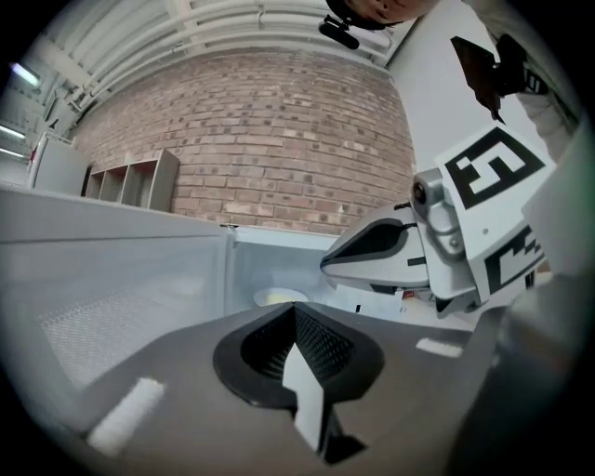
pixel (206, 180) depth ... 58.2 centimeters
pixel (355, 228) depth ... 14.5 centimeters
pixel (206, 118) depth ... 56.8 centimeters
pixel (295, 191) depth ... 62.1 centimeters
